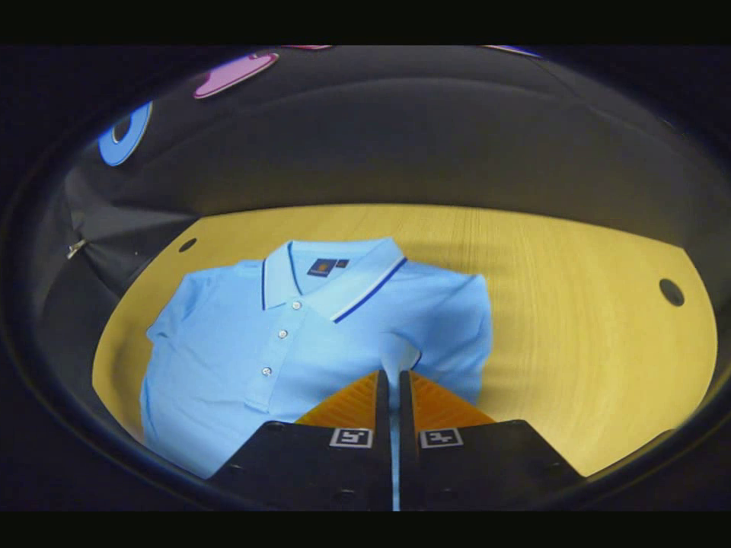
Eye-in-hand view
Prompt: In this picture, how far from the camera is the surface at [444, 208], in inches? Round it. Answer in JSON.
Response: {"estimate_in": 13}

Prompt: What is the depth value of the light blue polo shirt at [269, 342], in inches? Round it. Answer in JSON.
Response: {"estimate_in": 8}

